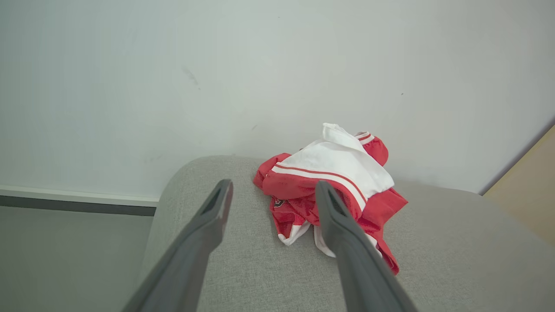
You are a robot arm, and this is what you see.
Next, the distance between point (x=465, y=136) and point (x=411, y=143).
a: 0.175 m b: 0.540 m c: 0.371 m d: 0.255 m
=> d
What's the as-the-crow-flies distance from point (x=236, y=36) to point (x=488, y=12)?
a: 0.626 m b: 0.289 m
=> a
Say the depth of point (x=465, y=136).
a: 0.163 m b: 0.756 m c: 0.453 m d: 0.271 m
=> b
